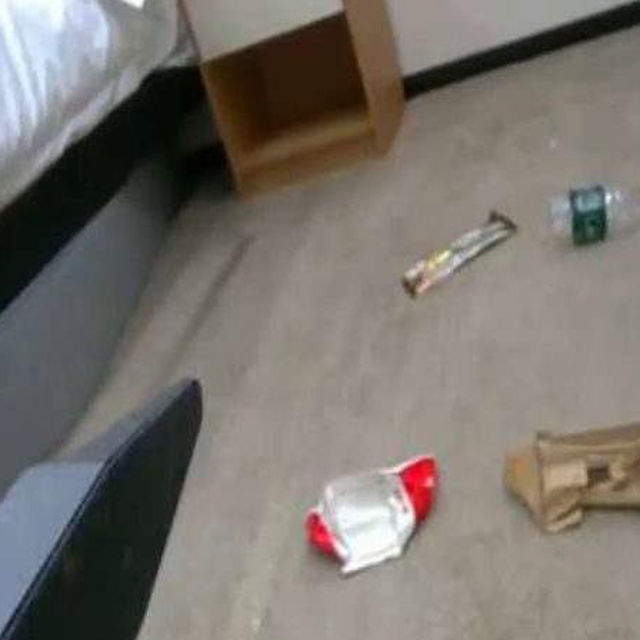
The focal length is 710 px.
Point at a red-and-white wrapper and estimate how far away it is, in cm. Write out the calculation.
Position in the image: (369, 510)
Opposite edges: (309, 534), (435, 502)
Apparent size = sqrt((435 - 309)^2 + (534 - 502)^2) = 130 px
Real size: about 14.4 cm
Depth = focal length * real size / apparent size = 710 * 14.4 / 130 = 78.6 cm
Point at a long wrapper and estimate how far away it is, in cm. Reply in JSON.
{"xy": [459, 253], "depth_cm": 120.8}
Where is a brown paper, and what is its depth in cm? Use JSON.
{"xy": [596, 475], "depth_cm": 71.6}
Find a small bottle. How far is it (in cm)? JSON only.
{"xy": [605, 212], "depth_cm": 108.5}
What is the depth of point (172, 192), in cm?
184.4
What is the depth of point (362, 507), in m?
0.787
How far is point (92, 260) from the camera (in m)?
1.338
